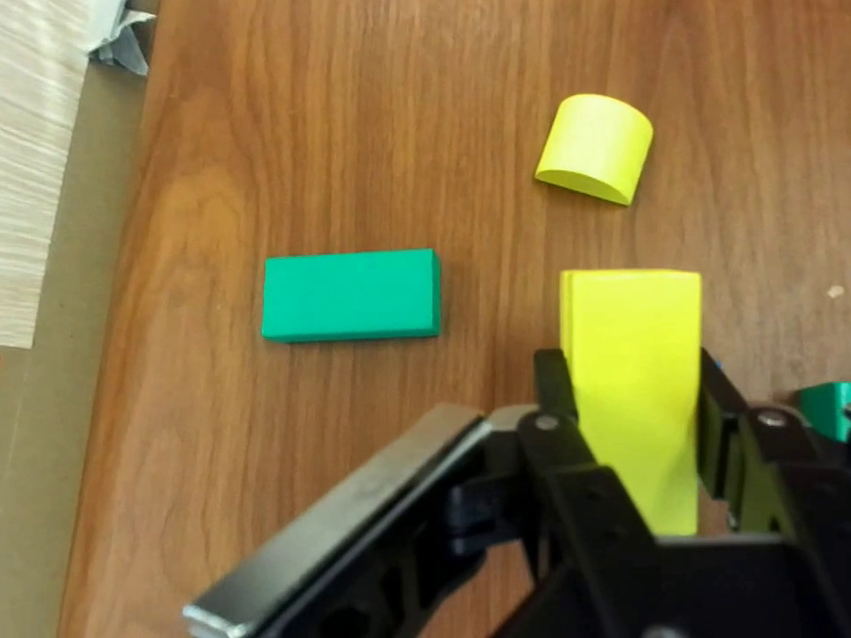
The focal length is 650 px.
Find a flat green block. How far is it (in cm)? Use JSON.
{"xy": [351, 297], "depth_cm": 21.9}
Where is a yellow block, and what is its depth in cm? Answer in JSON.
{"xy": [635, 394], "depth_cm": 15.2}
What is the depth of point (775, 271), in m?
0.229
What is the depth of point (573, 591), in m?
0.085
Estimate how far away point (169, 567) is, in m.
0.227
